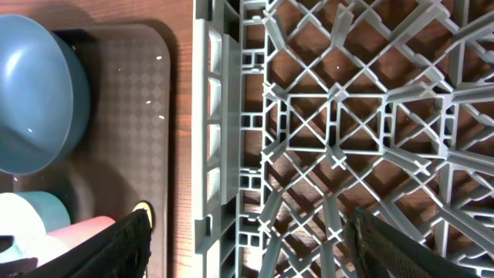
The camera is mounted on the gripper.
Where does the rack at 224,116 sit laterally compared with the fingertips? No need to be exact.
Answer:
left 0.02 m
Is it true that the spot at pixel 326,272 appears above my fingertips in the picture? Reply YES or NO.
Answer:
NO
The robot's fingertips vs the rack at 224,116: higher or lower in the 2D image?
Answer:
lower
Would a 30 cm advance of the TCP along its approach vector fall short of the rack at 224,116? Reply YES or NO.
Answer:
NO
